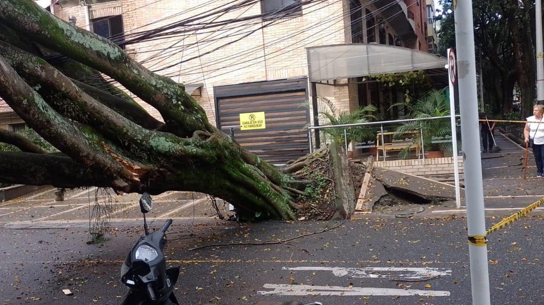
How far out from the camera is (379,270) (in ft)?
19.7

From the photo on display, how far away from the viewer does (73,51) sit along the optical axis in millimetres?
6560

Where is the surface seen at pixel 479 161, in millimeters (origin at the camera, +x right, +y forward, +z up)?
(1183, 2875, -50)

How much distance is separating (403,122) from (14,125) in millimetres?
16690

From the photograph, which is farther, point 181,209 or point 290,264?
point 181,209

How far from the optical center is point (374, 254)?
6.70m

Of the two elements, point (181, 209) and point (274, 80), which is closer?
point (181, 209)

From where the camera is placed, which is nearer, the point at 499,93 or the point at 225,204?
the point at 225,204

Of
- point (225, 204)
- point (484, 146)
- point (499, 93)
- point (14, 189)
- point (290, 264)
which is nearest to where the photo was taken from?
point (290, 264)

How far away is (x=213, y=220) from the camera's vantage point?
10116 millimetres

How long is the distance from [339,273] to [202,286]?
1.62 meters

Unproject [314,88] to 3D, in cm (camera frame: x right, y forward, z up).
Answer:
(130, 1539, 197)

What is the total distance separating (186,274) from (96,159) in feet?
6.04

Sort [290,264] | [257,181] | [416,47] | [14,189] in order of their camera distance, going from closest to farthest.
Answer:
[290,264] → [257,181] → [14,189] → [416,47]

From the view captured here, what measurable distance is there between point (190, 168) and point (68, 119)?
2.00m

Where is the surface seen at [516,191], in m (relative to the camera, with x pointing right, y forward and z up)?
(5.07, 10.48, -0.82)

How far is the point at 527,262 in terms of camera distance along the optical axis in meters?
5.81

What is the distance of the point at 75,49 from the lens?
21.5ft

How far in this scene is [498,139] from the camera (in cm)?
2678

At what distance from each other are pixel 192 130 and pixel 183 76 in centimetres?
1018

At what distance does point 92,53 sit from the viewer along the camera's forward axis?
264 inches

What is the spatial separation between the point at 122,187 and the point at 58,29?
2.19 m

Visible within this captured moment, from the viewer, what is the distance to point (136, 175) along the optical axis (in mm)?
6497
